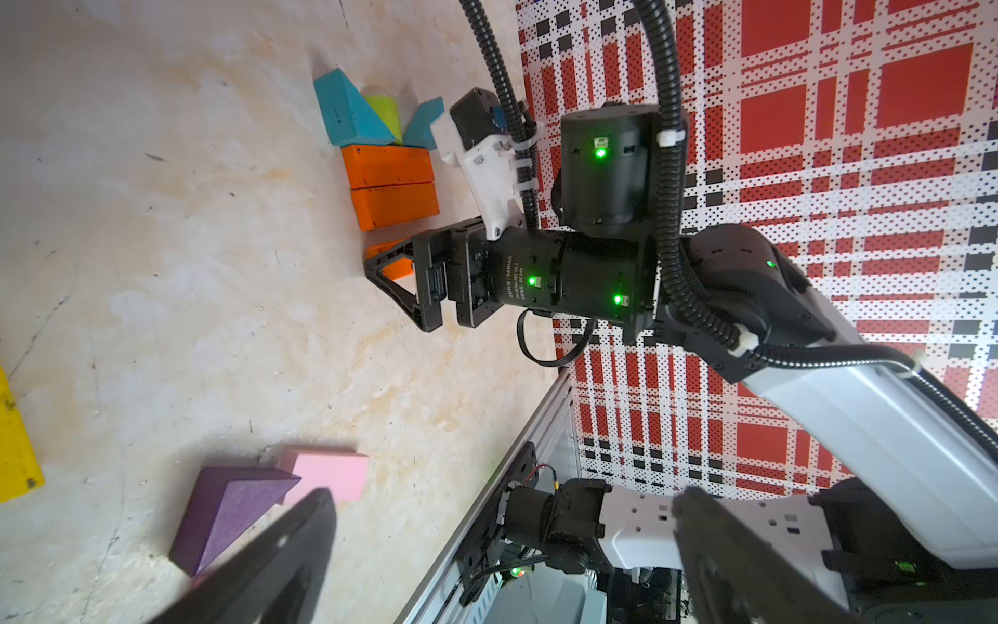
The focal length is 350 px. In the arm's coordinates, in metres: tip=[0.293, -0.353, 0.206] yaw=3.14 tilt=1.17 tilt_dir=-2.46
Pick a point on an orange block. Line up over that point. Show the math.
Orange block: pixel (403, 202)
Going straight down, the gripper lands at: (189, 440)
Gap right in the picture ≈ 0.120 m
Gap up in the picture ≈ 0.165 m
Picture right, in the arm's axes = (cos(yaw), sin(yaw)) = (cos(3.14), sin(3.14)) = (-1.000, 0.002)
Picture up, in the arm's axes = (-sin(yaw), cos(yaw)) = (-0.002, -1.000)
Move = gap right · picture right + gap up · picture up = 0.120 · (-1.000, 0.002) + 0.165 · (-0.002, -1.000) = (-0.120, -0.165) m
New position = tip + move = (0.293, -0.353) + (-0.120, -0.165) = (0.173, -0.518) m
Length of the move = √((-0.120)² + (-0.165)²) = 0.204 m
Already lined up (within 0.02 m)? 0.204 ≥ 0.02, so no
